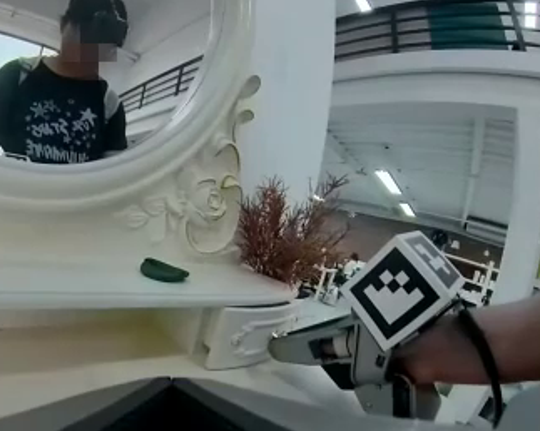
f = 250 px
Query: So how far away from us is the spot at (383, 171) in this picture? Answer in centimeters.
Result: Roughly 431.8 centimeters.
Query: Find the depth of the spot at (259, 323). Answer in centimeters.
Result: Roughly 30.1 centimeters.
Query: Compared with the spot at (40, 336), is the spot at (193, 223) farther from the camera? Write 1 for yes and 0 for no.
Result: 1
Query: So is the spot at (119, 162) further from the camera than 10 centimeters, would you say? Write 1 for yes and 0 for no.
Result: 1
Query: Quick one: depth of the spot at (30, 314)? Answer in centimeters.
Result: Roughly 17.3 centimeters.
